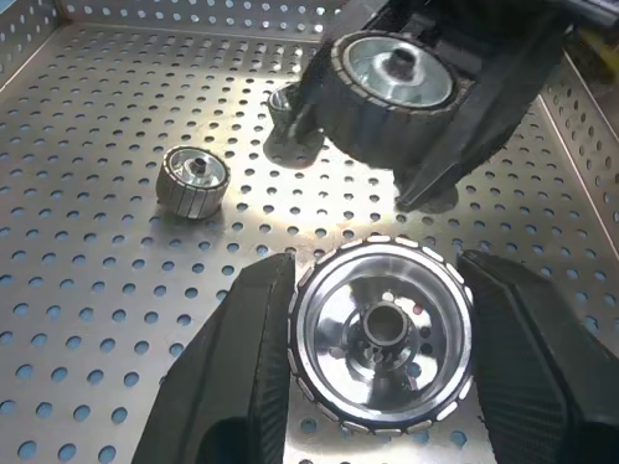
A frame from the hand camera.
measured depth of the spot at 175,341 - 8 in
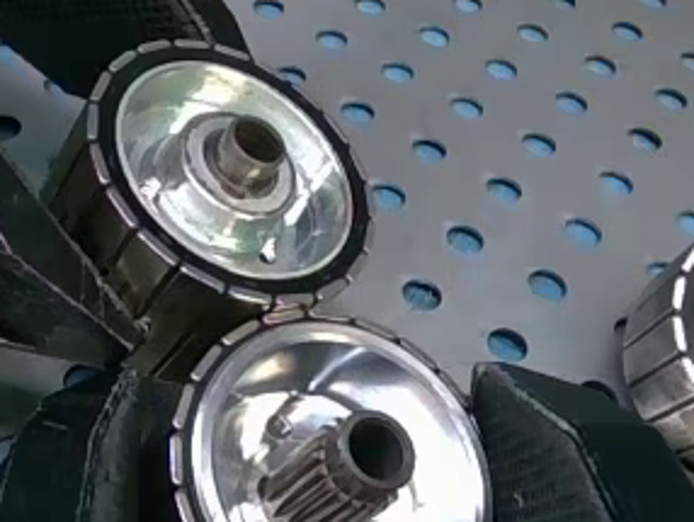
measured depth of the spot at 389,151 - 7 in
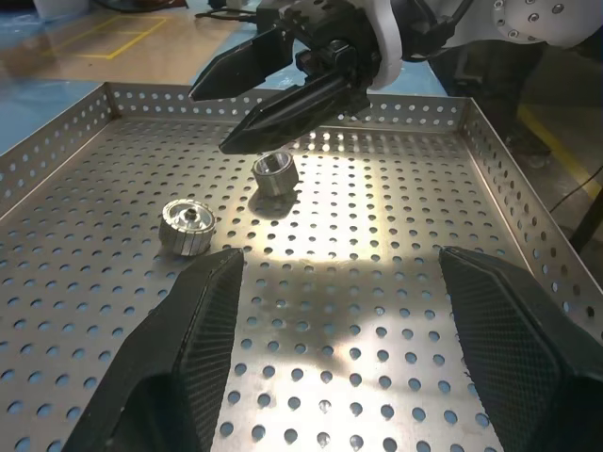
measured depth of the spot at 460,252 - 4 in
